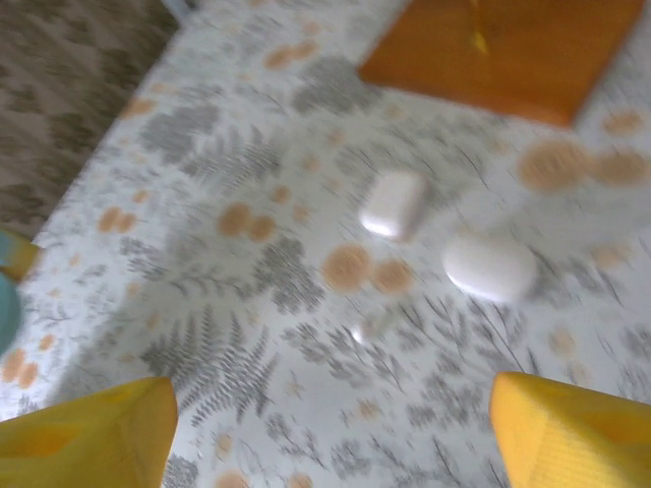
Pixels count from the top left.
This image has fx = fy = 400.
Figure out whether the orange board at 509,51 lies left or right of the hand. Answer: I'm going with right.
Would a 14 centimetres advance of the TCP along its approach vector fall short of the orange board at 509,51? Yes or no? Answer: Yes.
